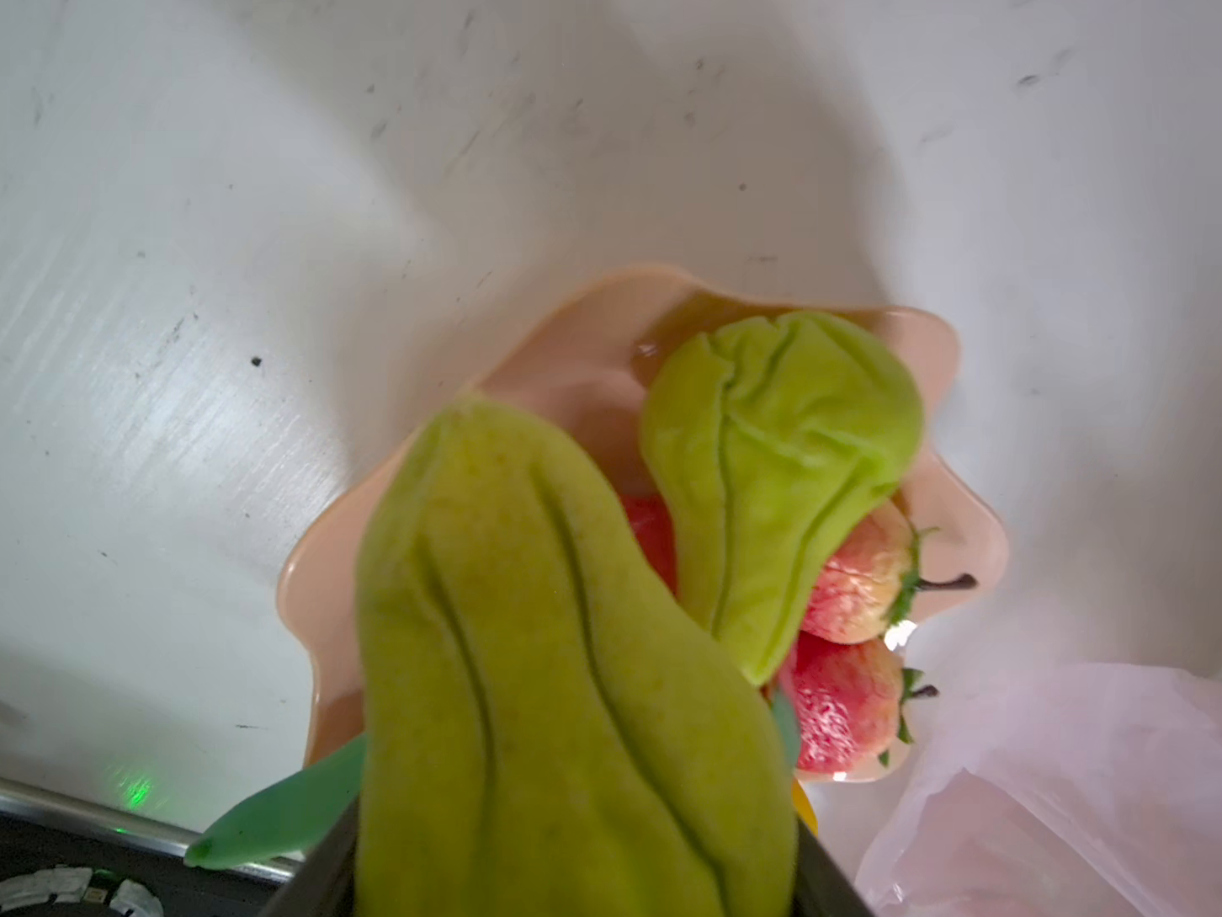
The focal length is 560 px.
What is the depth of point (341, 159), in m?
0.156
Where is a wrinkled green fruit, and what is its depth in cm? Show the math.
Pixel: (780, 429)
Opposite edges: (647, 399), (848, 532)
Size in the image = √((848 - 647)² + (532 - 399)²) = 241 px
Real size ≈ 5.7 cm
Distance = focal length · real size / size in the image = 560 · 5.7 / 241 = 13.2 cm
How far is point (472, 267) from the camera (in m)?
0.177
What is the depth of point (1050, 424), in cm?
27.9
